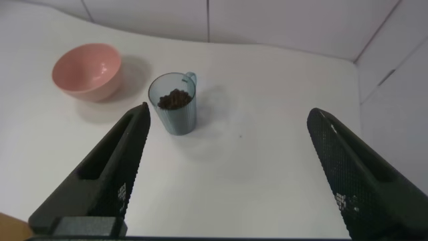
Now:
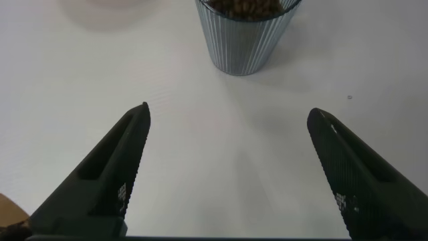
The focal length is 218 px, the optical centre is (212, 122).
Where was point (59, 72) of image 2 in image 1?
[79, 149]
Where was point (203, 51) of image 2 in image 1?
[162, 125]
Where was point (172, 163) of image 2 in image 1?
[150, 188]
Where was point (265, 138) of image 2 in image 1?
[200, 165]
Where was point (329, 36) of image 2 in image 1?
[228, 108]
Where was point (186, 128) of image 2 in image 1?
[156, 167]
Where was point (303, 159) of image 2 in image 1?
[222, 172]
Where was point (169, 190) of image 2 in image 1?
[149, 203]
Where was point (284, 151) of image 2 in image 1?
[212, 170]
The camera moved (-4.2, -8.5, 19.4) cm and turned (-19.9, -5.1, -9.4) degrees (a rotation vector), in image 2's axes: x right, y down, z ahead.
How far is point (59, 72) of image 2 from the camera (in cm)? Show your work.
In image 1: (79, 149)
Lens distortion: small
With the camera's turn undone = (79, 149) rotated by (19.9, 5.1, 9.4) degrees = (104, 53)
Shift in x = 104 − 59 = 45 px
Pixels from centre = 104 − 212 = -108 px
Depth = (focal length × move right − pixels from centre × move ahead) / shift = (218 × (-4.2) − (-108) × 19.4) / 45 = (-915.6 − (-2095.2)) / 45 = 1179.6 / 45 = 26.2 cm
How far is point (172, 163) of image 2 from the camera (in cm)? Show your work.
In image 1: (150, 188)
Lens distortion: small
With the camera's turn undone = (150, 188) rotated by (19.9, 5.1, 9.4) degrees = (169, 101)
Shift in y = 101 − 163 = -62 px
Pixels from centre = 101 − 122 = -21 px
Depth = (focal length × move down − pixels from centre × move ahead) / shift = (218 × (-8.5) − (-21) × 19.4) / (-62) = (-1853 − (-407.4)) / (-62) = -1445.6 / (-62) = 23.3 cm
